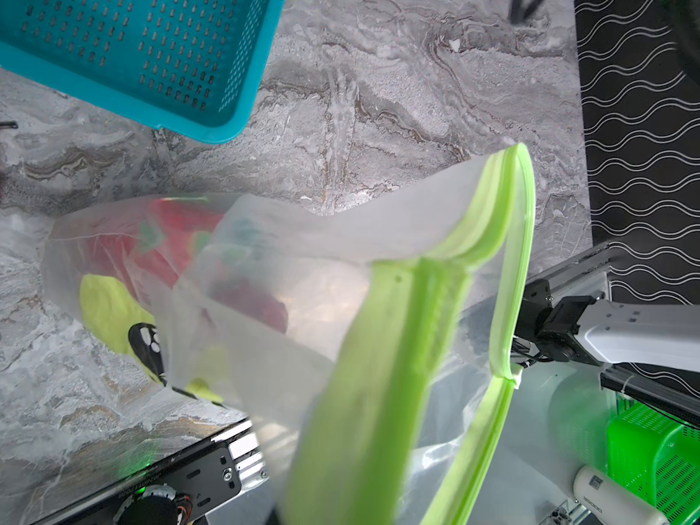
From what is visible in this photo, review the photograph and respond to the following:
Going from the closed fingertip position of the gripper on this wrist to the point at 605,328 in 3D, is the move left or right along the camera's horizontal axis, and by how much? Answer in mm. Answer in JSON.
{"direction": "right", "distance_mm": 326}

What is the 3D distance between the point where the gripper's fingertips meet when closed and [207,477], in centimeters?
37.6

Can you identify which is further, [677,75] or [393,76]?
[677,75]

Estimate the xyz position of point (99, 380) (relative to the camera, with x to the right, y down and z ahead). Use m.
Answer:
(-0.277, 0.122, 0.314)

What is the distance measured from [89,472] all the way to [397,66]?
0.61 m

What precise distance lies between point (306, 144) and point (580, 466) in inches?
34.67

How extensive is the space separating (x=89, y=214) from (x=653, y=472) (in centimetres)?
111.4

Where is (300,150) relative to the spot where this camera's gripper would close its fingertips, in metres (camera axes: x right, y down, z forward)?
(-0.061, -0.185, 0.280)

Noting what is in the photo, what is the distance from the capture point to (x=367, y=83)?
0.40 metres

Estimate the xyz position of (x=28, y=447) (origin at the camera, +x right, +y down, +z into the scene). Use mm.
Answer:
(-336, 181, 295)

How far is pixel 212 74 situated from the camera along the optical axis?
0.32 meters

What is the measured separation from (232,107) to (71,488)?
1.382ft

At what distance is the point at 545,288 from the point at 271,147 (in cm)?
55.9

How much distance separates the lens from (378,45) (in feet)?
1.33

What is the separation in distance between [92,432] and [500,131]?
0.70 meters

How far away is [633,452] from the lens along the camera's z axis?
724mm

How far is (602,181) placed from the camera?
0.64 metres

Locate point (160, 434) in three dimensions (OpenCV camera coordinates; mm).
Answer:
(-227, 191, 346)

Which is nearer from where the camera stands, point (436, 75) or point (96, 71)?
point (96, 71)

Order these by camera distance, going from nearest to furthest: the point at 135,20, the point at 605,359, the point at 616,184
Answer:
1. the point at 135,20
2. the point at 605,359
3. the point at 616,184

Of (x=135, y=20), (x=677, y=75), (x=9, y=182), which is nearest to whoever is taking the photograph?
(x=9, y=182)

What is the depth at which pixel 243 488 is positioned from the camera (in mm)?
397

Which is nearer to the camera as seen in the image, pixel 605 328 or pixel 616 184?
pixel 605 328

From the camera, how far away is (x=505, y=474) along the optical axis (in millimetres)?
75

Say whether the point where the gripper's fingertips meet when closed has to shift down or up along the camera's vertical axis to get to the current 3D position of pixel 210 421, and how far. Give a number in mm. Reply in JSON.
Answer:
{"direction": "down", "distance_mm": 141}

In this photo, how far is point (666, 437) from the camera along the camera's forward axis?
0.68 meters

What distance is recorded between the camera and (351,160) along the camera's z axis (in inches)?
16.06
